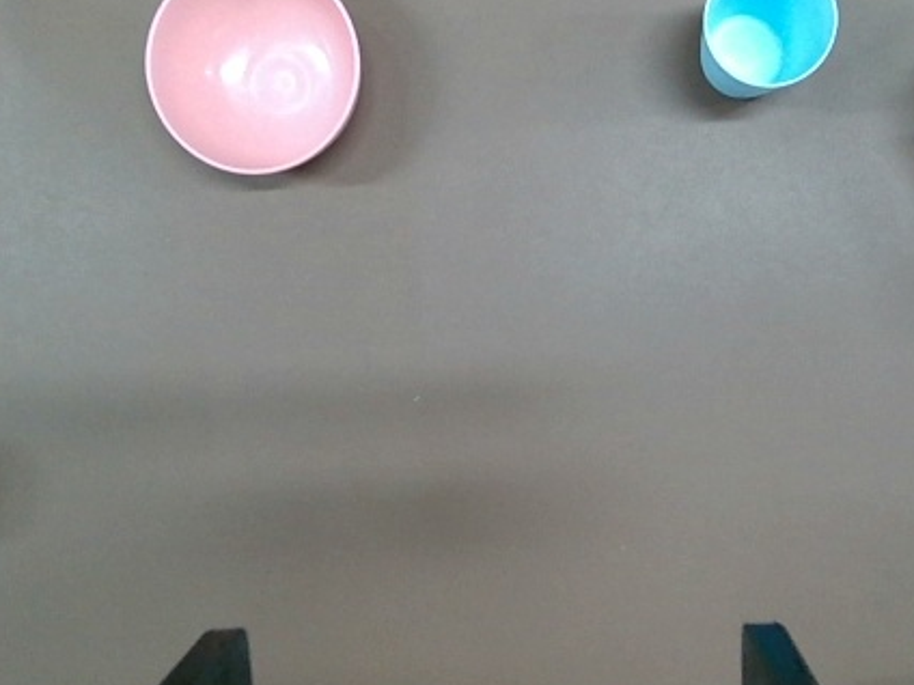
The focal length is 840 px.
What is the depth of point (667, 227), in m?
0.566
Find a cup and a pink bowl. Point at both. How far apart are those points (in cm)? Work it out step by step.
Cup: pixel (772, 5), depth ≈ 53.2 cm
Pink bowl: pixel (251, 37), depth ≈ 54.9 cm
Gap across the image ≈ 34.1 cm
Depth gap = 54.9 − 53.2 = 1.7 cm
Total distance = √(gap across the image² + depth gap²) = √(34.1² + 1.7²) = 34.1 cm
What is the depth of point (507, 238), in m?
0.569
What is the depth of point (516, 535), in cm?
58.4
